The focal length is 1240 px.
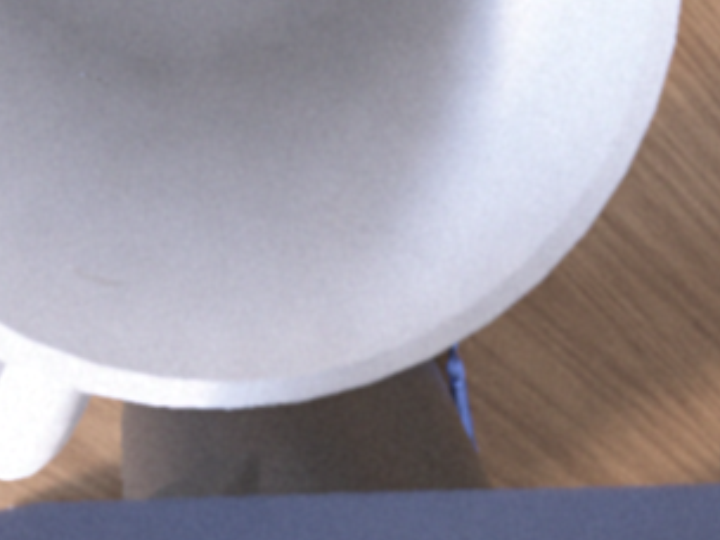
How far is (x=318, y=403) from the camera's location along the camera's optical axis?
0.21 meters

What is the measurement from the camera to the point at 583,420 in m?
0.28

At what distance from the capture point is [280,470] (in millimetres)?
196

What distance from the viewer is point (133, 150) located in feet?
0.59

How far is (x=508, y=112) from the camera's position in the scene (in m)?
0.15

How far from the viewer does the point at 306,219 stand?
0.531 feet

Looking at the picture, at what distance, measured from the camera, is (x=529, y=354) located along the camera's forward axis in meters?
0.27

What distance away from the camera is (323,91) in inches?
7.75

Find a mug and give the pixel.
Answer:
[202, 13]

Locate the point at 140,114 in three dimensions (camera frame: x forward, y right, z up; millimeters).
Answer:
(196, -34, 24)
